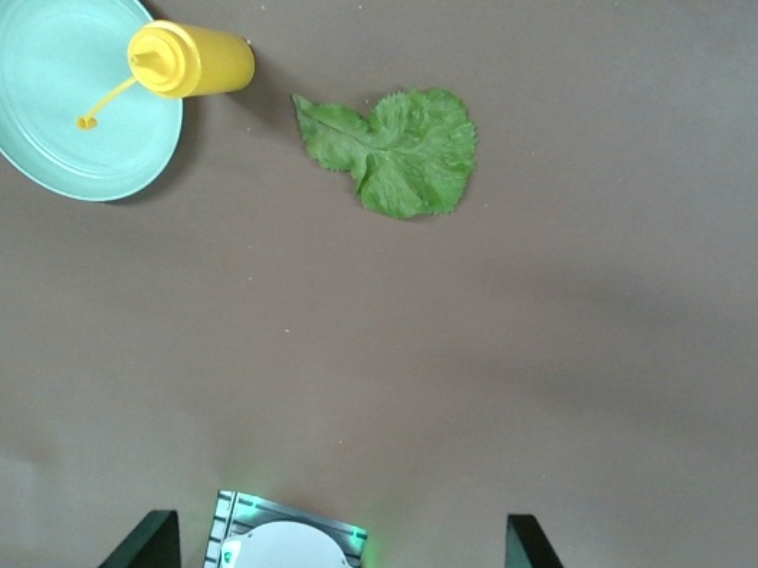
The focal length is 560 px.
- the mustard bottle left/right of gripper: left
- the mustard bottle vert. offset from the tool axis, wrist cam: up 0.21 meters
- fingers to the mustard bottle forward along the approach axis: 0.23 meters
